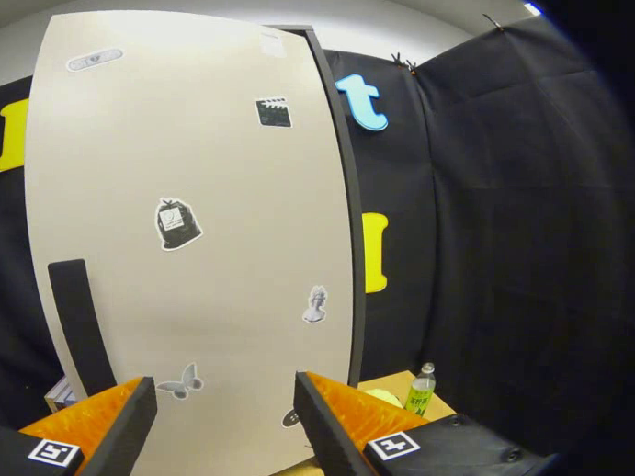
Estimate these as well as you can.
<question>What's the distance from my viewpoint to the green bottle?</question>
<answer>About 0.574 m.</answer>
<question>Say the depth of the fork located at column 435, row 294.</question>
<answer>I can't see the fork here.</answer>
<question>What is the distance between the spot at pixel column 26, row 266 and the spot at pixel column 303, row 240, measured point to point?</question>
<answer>About 0.858 m.</answer>
